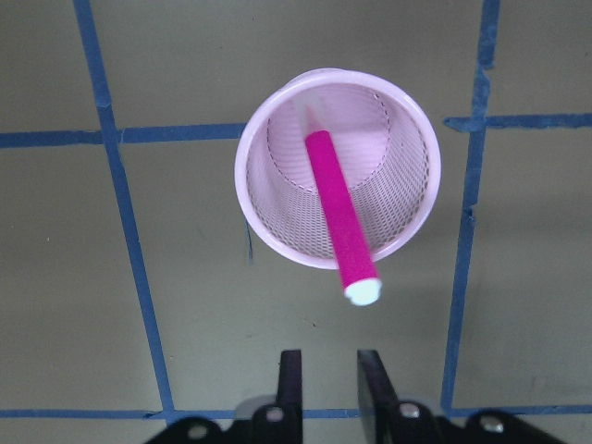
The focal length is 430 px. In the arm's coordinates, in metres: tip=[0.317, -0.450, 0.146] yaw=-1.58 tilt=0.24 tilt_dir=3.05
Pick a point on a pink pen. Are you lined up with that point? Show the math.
Pink pen: at (340, 215)
Spot straight below the gripper: (318, 227)
Offset right in the picture ≈ 0.009 m
Offset up in the picture ≈ 0.041 m
Picture right, in the arm's axes = (cos(yaw), sin(yaw)) = (cos(-1.58), sin(-1.58)) = (-0.009, -1.000)
Picture up, in the arm's axes = (-sin(yaw), cos(yaw)) = (1.000, -0.009)
Move = offset right * picture right + offset up * picture up = 0.009 * (-0.009, -1.000) + 0.041 * (1.000, -0.009) = (0.041, -0.009) m
Target = tip + move = (0.317, -0.450) + (0.041, -0.009) = (0.358, -0.459) m
Length of the move = sqrt(0.041^2 + (-0.009)^2) = 0.042 m
Lined up (within 0.02 m)? 0.042 >= 0.02, so no
